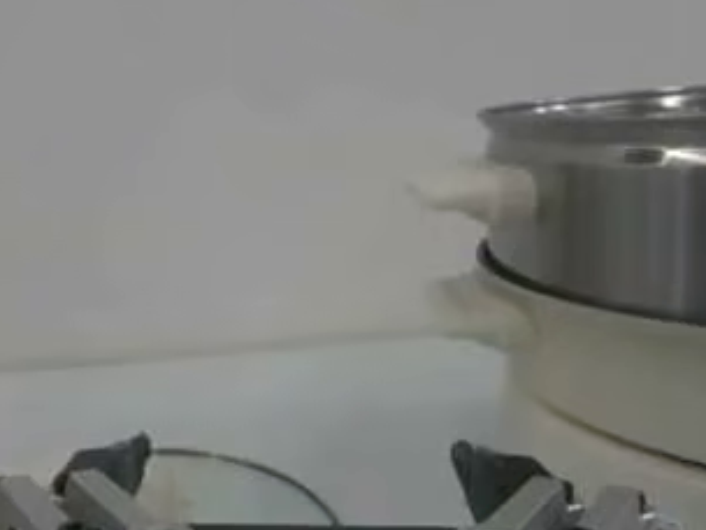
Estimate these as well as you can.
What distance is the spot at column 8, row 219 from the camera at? 672 millimetres.
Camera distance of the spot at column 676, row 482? 306 millimetres.
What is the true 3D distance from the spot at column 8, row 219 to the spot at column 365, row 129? 336 millimetres.
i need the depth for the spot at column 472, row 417 554 millimetres.
